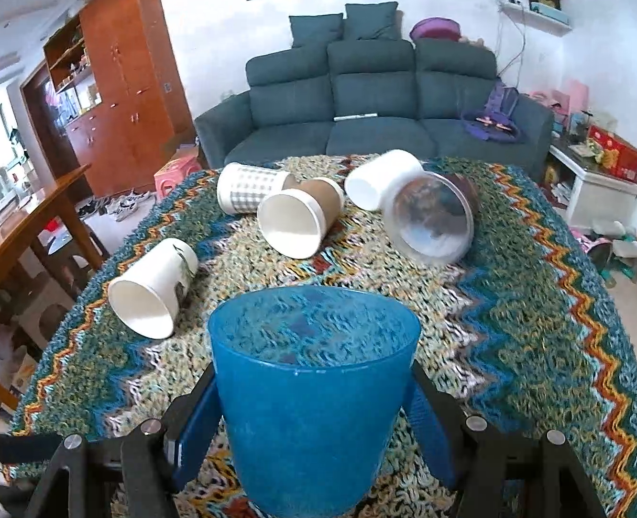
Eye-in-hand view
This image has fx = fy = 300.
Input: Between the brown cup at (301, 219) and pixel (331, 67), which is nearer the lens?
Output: The brown cup at (301, 219)
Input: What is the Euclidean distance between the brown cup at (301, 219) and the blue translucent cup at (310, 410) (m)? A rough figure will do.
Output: Roughly 0.22 metres
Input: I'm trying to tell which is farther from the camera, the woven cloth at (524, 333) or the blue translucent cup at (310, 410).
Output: The woven cloth
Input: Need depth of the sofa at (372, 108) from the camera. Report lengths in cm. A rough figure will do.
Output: Roughly 171 centimetres
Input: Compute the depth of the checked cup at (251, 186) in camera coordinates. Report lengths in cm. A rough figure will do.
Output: Roughly 34 centimetres
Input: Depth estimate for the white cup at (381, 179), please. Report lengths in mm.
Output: Roughly 322 millimetres
